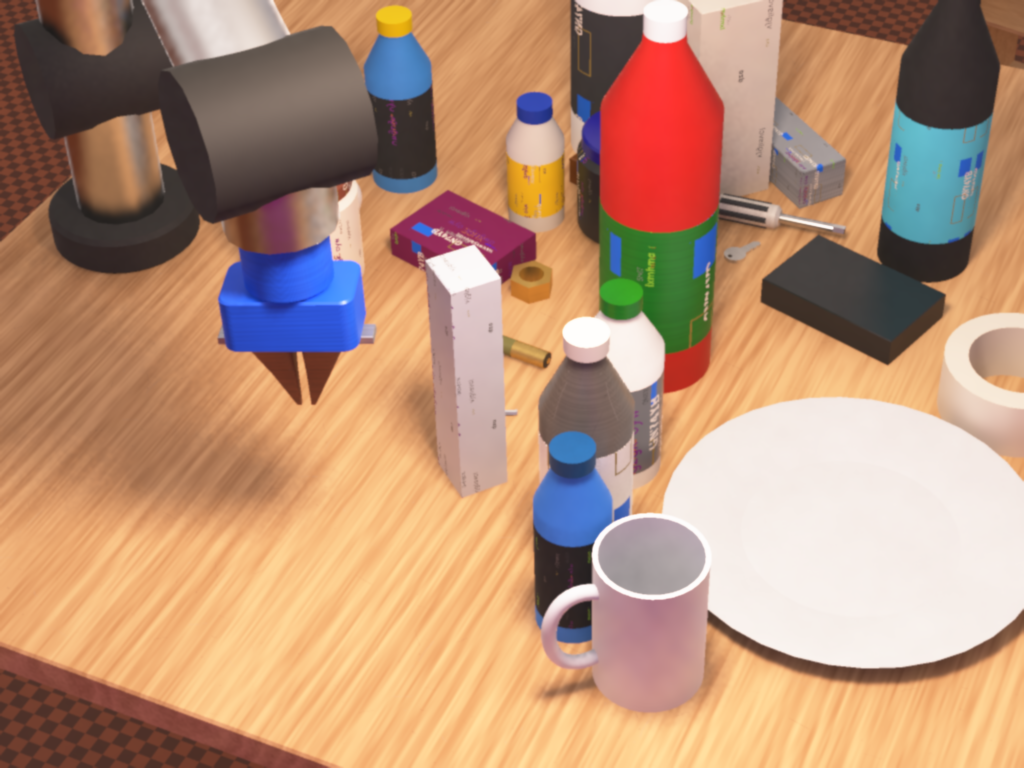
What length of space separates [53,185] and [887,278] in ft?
5.64

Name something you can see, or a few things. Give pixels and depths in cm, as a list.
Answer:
- box (853, 299): 155.2 cm
- bottle (664, 189): 138.4 cm

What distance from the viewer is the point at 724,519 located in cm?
139.6

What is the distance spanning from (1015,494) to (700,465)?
22.5 centimetres

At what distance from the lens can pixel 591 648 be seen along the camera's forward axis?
1.32m

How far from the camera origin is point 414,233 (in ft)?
5.34

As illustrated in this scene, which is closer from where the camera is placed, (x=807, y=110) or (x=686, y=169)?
(x=686, y=169)

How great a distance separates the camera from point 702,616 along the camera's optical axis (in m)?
1.24

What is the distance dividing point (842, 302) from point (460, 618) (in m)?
0.43

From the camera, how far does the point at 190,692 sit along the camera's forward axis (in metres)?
1.30

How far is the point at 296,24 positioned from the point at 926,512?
0.87 m

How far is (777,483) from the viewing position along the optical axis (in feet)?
4.68

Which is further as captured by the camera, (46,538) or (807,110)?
(807,110)

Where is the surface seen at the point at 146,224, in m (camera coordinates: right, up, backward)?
(-0.305, 0.133, -1.634)

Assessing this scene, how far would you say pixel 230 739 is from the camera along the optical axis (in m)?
1.28

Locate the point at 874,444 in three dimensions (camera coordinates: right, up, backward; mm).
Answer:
(269, -45, -1449)

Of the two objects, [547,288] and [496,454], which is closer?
[496,454]

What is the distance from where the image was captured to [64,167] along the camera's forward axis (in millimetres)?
2991
